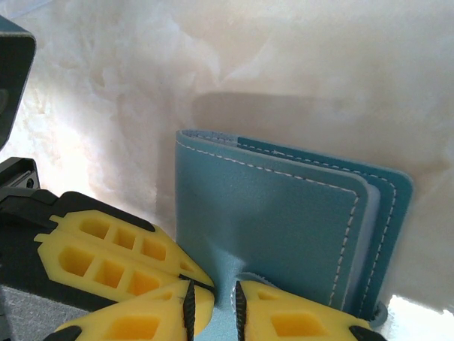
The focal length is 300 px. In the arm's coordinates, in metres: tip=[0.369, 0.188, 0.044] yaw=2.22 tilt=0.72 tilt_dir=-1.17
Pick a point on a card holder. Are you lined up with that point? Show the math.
Card holder: at (302, 219)
Spot straight below the gripper: (239, 277)
Gap right in the image ≈ 0.021 m
Gap up in the image ≈ 0.028 m
Image right, in the arm's axes = (cos(yaw), sin(yaw)) = (cos(2.22), sin(2.22)) = (-0.605, 0.797)
Image up, in the arm's axes = (-sin(yaw), cos(yaw)) = (-0.797, -0.605)
Move = gap right * image right + gap up * image up = 0.021 * (-0.605, 0.797) + 0.028 * (-0.797, -0.605) = (-0.035, 0.000) m
Target = tip + move = (0.369, 0.188) + (-0.035, 0.000) = (0.334, 0.188) m
Distance to move = sqrt((-0.035)^2 + 0.000^2) = 0.035 m
Lined up (within 0.02 m)? 0.035 >= 0.02, so no
